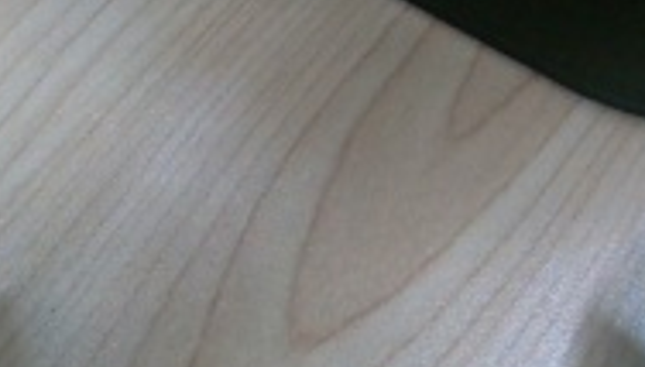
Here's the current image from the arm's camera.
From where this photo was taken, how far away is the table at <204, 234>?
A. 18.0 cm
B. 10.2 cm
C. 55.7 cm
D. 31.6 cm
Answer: B. 10.2 cm
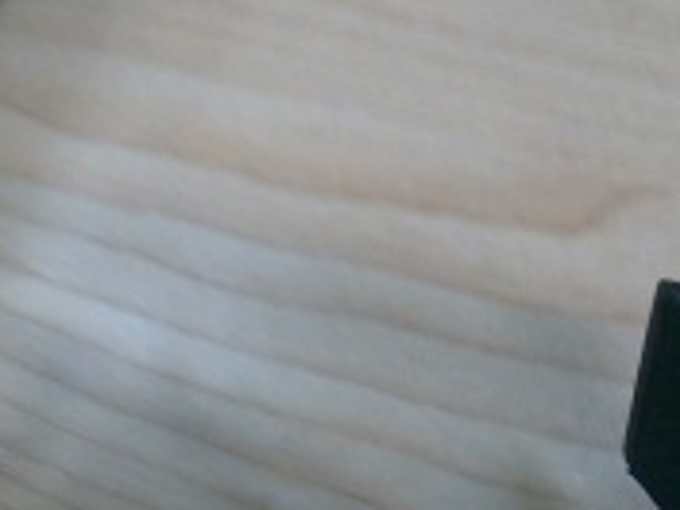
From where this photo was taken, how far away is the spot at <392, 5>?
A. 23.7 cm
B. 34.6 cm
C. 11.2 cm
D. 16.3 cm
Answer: D. 16.3 cm
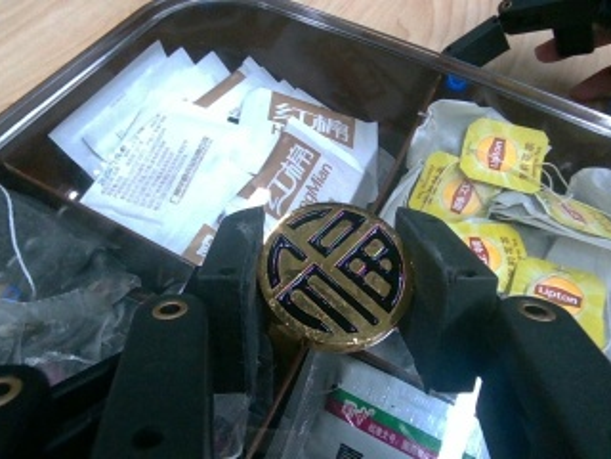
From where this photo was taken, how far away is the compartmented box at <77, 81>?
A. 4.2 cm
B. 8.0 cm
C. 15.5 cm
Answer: C. 15.5 cm
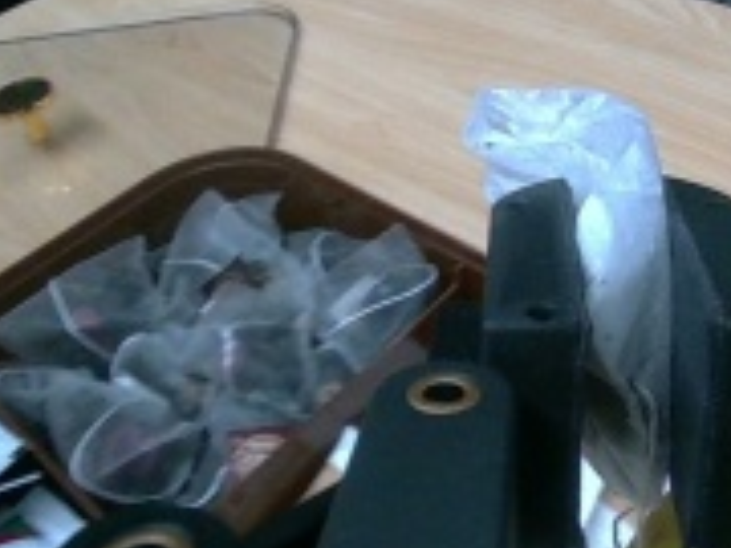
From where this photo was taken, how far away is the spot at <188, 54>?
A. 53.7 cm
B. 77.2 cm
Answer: A. 53.7 cm
